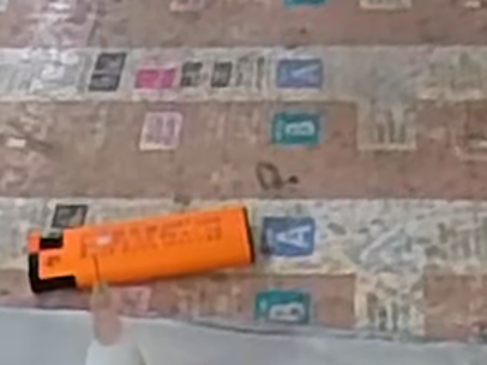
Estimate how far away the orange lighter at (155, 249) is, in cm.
45.4
